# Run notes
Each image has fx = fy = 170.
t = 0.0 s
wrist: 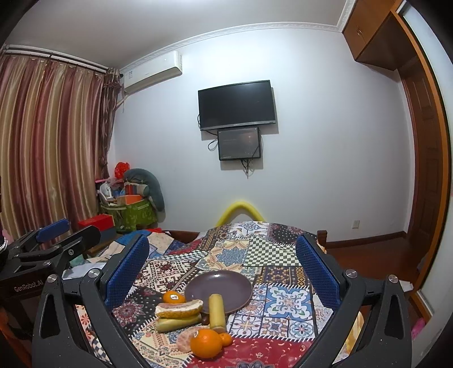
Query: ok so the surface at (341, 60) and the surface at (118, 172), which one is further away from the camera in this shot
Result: The surface at (118, 172).
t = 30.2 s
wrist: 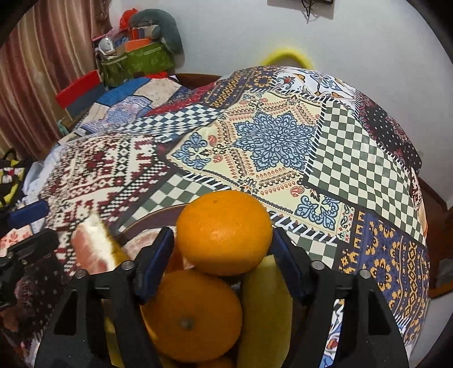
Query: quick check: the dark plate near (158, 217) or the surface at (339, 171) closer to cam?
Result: The dark plate near (158, 217).
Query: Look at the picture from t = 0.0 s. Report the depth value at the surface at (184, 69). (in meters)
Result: About 1.64 m.
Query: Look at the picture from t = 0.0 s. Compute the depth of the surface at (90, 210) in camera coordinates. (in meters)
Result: About 1.54 m.
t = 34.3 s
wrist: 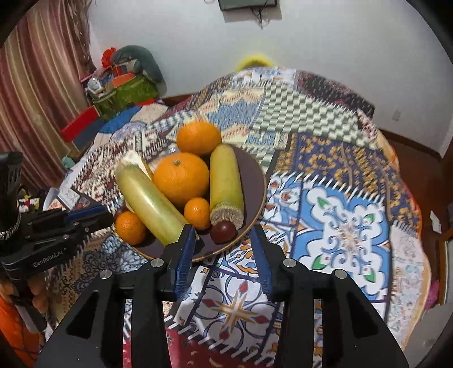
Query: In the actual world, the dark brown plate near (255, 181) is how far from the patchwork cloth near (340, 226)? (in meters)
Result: About 0.11 m.
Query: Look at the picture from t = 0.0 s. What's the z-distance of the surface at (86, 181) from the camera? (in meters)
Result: About 1.53 m.
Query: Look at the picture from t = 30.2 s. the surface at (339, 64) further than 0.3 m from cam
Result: Yes.
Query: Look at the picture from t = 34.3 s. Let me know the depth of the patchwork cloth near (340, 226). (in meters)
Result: About 0.15 m.
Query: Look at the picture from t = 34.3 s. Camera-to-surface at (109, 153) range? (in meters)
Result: About 0.34 m.
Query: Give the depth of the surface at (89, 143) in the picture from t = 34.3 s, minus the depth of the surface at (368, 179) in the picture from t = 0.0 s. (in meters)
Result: -0.46 m.
